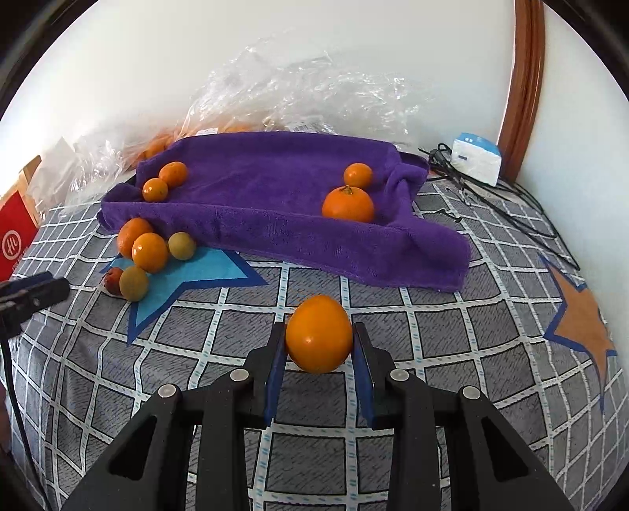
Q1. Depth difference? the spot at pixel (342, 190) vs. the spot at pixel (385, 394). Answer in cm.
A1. 11.2 centimeters

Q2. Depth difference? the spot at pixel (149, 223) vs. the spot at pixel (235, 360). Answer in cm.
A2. 5.5 centimeters

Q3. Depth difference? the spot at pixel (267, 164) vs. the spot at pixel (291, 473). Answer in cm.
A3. 21.1 centimeters

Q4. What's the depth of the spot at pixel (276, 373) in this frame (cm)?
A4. 8.1 centimeters

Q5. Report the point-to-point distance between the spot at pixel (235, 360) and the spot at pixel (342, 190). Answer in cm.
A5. 14.2 centimeters

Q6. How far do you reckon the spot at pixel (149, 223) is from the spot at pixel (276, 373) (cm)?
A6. 19.0 centimeters

